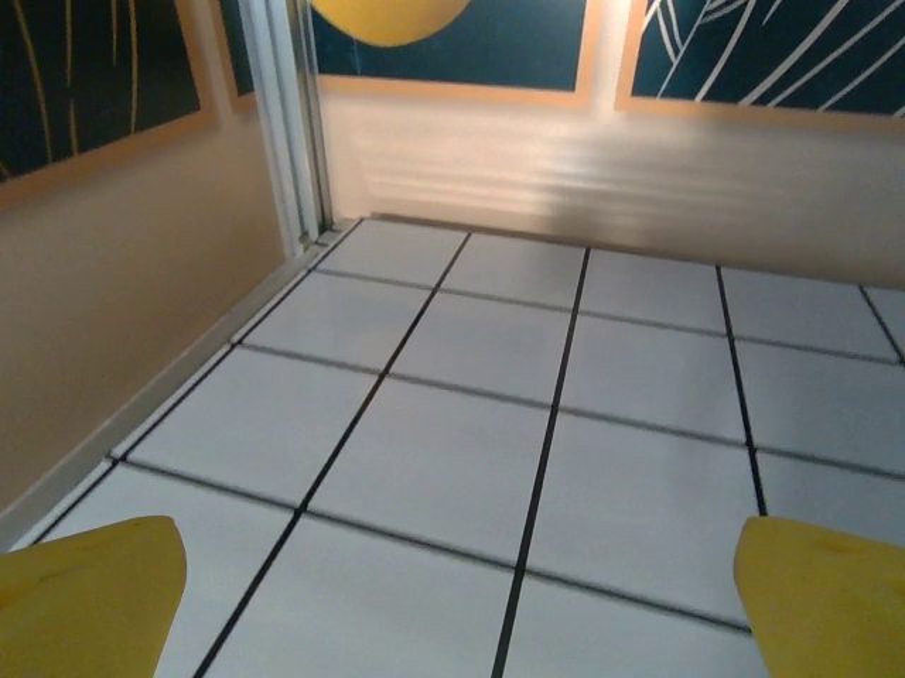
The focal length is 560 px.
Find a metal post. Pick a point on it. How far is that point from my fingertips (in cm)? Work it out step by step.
Where the fingertips would meet: pixel (458, 545), depth ≈ 9.4 cm
Metal post: pixel (290, 120), depth ≈ 46.7 cm
Forward = object depth - fingertip depth = 46.7 - 9.4 = 37.3 cm
Right of the fingertips ≈ -13.5 cm
Down from the fingertips ≈ -22.0 cm
Straight-line distance = √(forward² + right² + down²) = √(37.3² + (-13.5)² + (-22.0)²) = 45.4 cm
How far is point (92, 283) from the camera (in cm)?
32.7
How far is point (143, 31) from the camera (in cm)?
34.2
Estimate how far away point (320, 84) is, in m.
0.475
